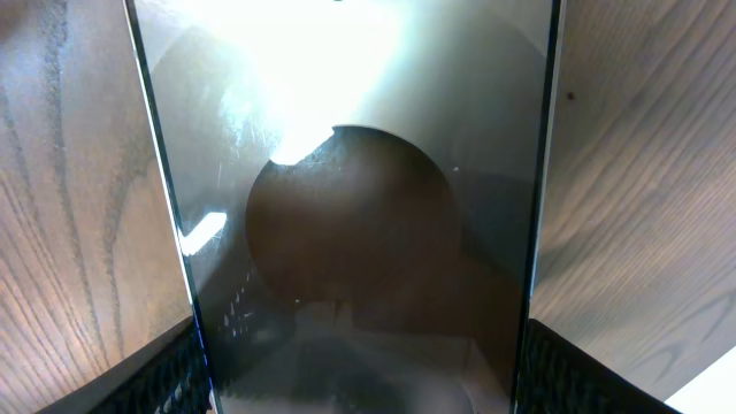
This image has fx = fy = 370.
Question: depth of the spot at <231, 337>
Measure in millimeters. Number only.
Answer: 87

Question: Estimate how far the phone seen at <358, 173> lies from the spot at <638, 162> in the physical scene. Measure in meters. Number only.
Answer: 0.217

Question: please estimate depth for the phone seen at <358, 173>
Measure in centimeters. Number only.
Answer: 7.5

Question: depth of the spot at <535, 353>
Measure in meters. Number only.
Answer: 0.084

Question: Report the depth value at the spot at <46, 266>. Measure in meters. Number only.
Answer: 0.193

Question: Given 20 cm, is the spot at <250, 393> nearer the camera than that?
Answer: Yes

